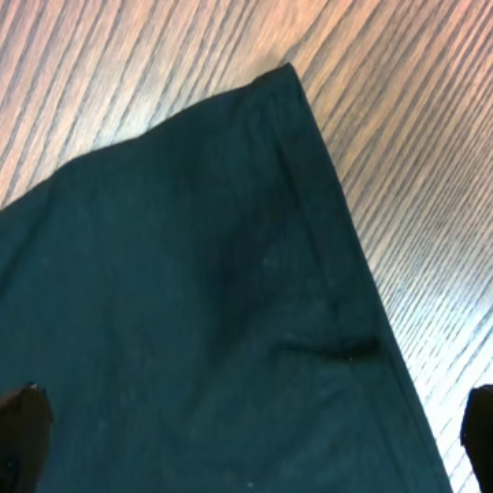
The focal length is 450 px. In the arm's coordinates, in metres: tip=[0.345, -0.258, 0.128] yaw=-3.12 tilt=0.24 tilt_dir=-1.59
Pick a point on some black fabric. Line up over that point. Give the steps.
Black fabric: at (160, 289)
Going straight down, the gripper lands at: (254, 263)
Offset right in the image ≈ -0.048 m
Offset up in the image ≈ -0.015 m
Image right, in the arm's axes = (cos(yaw), sin(yaw)) = (cos(-3.12), sin(-3.12)) = (-1.000, -0.022)
Image up, in the arm's axes = (-sin(yaw), cos(yaw)) = (0.022, -1.000)
Move = offset right × image right + offset up × image up = -0.048 × (-1.000, -0.022) + (-0.015) × (0.022, -1.000) = (0.048, 0.016) m
New position = tip + move = (0.345, -0.258) + (0.048, 0.016) = (0.393, -0.242) m
Length of the move = √(0.048² + 0.016²) = 0.051 m
Lined up to begin with (within 0.02 m)? 0.051 ≥ 0.02, so no
